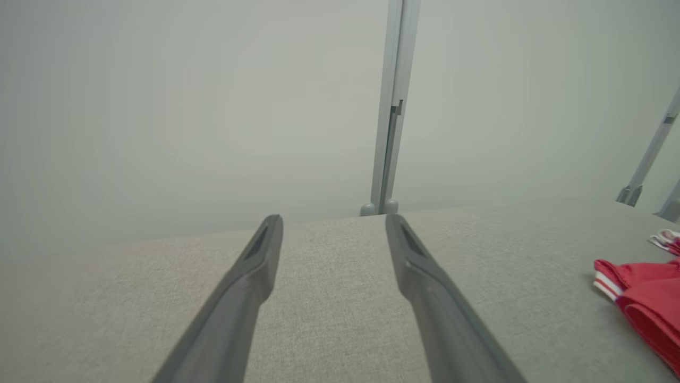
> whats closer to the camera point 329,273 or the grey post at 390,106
point 329,273
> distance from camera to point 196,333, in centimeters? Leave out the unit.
5.9
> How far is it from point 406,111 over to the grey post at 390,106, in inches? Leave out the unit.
1.8
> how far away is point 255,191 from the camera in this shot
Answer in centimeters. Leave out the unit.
61.6
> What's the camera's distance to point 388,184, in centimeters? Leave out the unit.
71.4
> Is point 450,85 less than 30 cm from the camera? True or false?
false
